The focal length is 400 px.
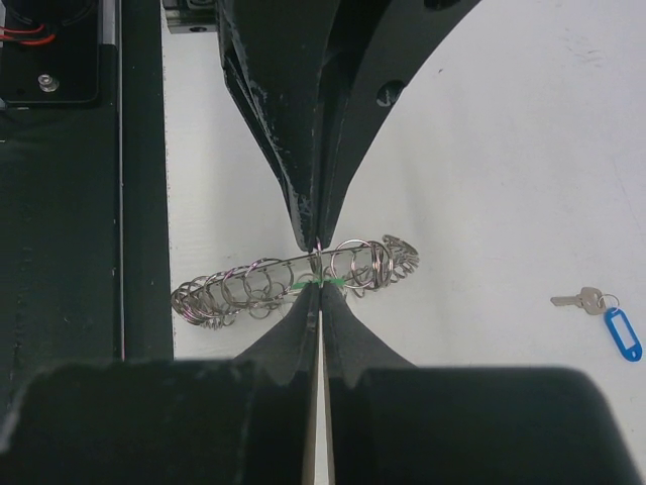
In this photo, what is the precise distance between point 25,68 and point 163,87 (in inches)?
4.04

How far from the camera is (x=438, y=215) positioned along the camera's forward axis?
1.154ft

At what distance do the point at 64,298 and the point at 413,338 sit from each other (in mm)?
259

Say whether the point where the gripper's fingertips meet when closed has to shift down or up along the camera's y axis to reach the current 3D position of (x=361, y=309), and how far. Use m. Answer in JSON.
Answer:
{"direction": "down", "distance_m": 0.032}

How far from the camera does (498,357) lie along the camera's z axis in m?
0.32

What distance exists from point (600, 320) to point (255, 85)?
0.38 m

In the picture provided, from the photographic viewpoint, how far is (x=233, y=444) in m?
0.03

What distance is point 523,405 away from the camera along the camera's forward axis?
31 mm

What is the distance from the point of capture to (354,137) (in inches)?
4.74

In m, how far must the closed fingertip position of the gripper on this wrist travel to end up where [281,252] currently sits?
0.17

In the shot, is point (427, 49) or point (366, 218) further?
point (366, 218)

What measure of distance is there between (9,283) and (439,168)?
353 mm

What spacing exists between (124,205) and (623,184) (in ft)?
1.56

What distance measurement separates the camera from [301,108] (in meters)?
0.11

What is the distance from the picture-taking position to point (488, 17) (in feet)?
1.45

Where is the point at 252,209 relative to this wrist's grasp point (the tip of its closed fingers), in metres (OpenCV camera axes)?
(-0.057, -0.048, 0.172)

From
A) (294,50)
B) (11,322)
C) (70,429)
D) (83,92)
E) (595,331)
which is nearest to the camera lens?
(70,429)

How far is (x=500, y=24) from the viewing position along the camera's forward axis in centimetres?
44.3

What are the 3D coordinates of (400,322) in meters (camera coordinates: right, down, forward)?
(0.061, 0.060, 0.315)

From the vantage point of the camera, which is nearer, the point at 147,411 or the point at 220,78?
the point at 147,411

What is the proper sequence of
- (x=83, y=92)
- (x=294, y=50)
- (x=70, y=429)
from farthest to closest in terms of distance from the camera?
(x=83, y=92)
(x=294, y=50)
(x=70, y=429)

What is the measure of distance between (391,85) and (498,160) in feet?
1.05

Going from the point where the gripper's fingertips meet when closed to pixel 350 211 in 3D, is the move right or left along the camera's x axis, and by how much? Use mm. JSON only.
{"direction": "right", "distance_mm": 24}

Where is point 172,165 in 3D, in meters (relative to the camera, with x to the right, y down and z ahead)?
(-0.124, -0.067, 0.320)

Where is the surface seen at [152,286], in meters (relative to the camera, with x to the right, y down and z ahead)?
(-0.127, 0.029, 0.291)

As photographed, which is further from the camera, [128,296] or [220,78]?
[220,78]

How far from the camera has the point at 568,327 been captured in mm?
342
